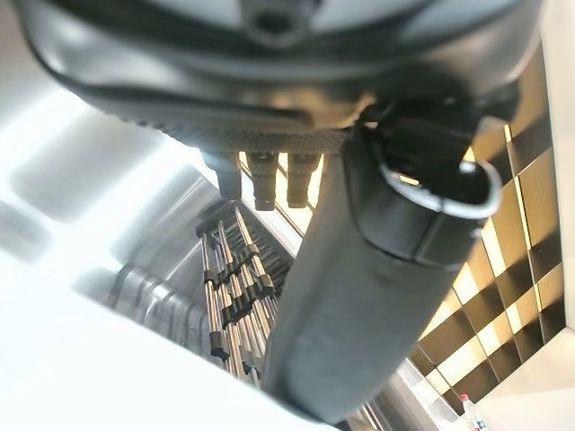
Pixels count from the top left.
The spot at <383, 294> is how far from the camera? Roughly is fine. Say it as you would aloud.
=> six centimetres
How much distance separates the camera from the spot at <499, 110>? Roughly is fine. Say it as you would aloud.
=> five centimetres
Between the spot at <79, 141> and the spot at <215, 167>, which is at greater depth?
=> the spot at <79, 141>
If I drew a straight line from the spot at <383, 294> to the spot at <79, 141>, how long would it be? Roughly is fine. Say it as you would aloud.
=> forty-five centimetres
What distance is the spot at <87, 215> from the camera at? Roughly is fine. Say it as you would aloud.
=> forty centimetres
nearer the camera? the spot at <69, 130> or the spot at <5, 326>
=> the spot at <5, 326>
